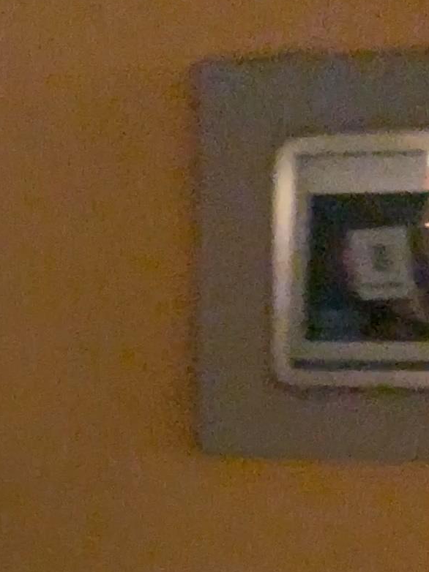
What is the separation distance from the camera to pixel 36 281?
2.17m

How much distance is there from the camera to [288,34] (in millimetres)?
2122

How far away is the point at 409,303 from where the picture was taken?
2208 mm

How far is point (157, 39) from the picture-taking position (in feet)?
6.97

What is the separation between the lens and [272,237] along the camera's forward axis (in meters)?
2.17

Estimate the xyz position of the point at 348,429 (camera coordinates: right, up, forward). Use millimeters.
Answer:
(242, -259, 2113)

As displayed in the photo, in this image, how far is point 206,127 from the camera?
2.07 meters

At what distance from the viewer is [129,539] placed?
7.25ft

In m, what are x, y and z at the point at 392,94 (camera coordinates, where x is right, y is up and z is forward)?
(0.30, 0.32, 2.06)

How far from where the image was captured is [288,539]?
7.22ft

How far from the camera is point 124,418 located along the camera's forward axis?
7.18ft
